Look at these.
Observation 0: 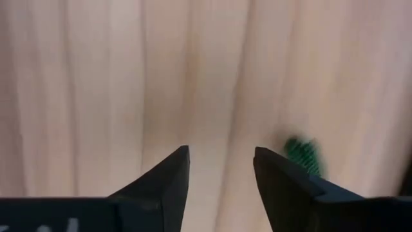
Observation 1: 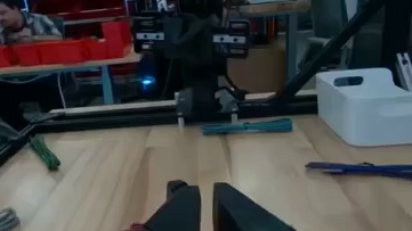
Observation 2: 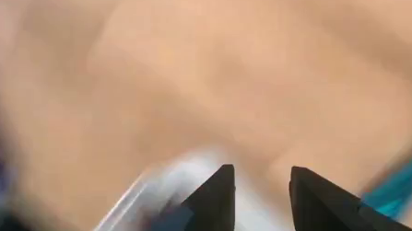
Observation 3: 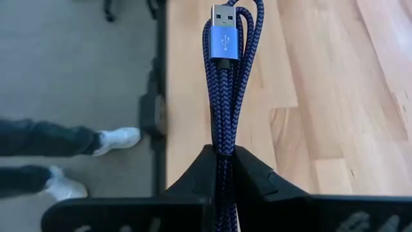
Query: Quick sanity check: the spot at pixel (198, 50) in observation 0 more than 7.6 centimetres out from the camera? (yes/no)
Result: yes
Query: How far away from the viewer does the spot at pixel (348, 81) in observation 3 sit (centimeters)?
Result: 29.9 centimetres
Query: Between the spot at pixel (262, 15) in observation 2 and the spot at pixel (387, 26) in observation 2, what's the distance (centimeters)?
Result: 9.1 centimetres
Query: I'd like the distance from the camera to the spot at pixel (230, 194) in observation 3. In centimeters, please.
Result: 8.8 centimetres
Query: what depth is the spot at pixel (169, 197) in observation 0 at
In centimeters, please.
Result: 6.4 centimetres
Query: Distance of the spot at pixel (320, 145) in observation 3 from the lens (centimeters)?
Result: 27.2 centimetres
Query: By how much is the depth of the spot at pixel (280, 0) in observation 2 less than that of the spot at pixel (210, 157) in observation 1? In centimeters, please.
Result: 37.5 centimetres
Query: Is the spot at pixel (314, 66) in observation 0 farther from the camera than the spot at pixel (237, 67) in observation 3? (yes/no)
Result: yes
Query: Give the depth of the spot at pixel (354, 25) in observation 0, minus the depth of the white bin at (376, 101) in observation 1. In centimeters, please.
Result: -40.9 centimetres
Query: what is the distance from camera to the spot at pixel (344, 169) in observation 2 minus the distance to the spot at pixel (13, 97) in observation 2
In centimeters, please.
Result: -10.0 centimetres
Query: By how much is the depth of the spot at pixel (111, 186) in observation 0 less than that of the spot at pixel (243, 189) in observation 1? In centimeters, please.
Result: 35.9 centimetres
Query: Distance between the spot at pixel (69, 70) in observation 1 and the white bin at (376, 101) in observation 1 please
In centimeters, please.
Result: 198.7 centimetres
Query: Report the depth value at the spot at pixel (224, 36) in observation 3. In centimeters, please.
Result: 9.7 centimetres
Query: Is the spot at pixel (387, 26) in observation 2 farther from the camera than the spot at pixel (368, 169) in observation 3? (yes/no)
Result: no
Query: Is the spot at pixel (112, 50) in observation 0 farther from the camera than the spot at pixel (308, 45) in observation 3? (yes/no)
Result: no
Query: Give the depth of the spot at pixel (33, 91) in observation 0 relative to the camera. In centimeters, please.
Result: 11.3 centimetres
